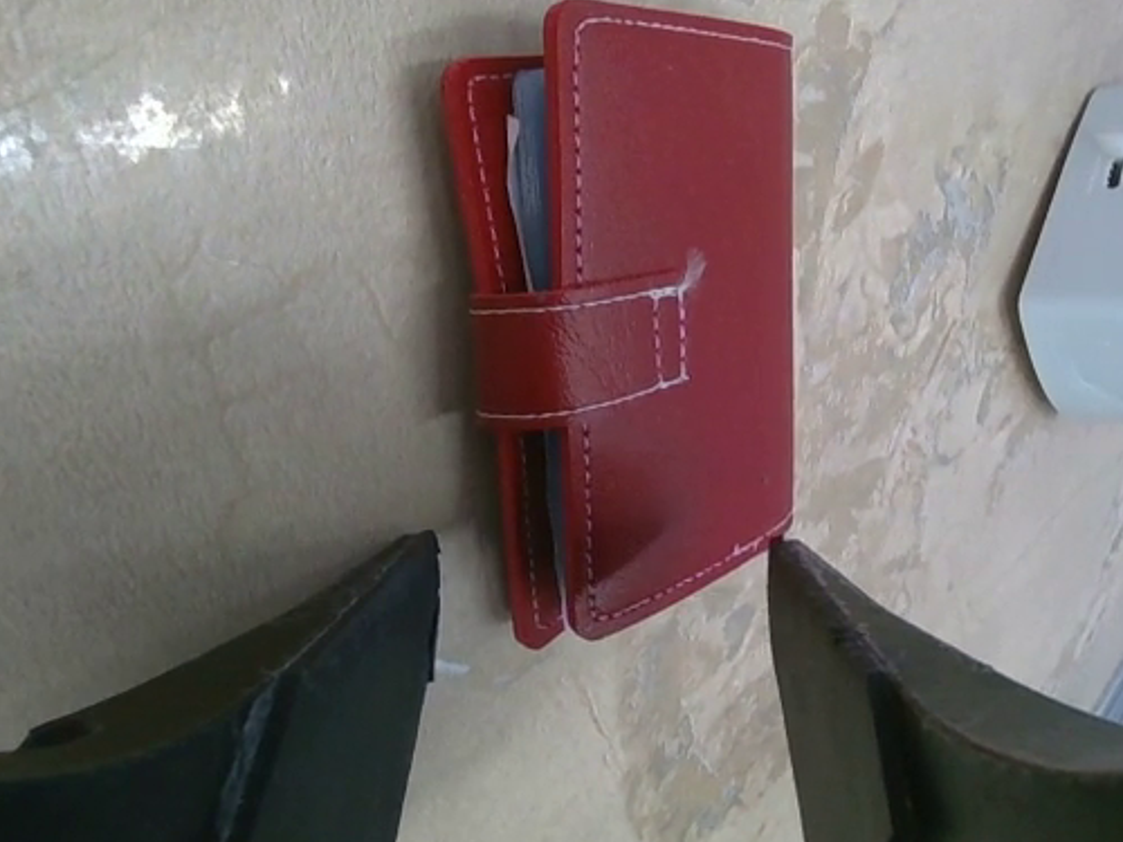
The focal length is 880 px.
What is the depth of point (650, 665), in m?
0.202
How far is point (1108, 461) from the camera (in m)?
0.430
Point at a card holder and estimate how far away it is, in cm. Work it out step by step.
Location: (650, 355)
Edges: (609, 5), (674, 601)
Span in the image = √((674 − 609)² + (601 − 5)²) = 600 px
Real span ≈ 10.3 cm
Distance = focal length × real span / span in the image = 880 × 10.3 / 600 = 15.1 cm
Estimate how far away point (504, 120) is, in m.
0.134
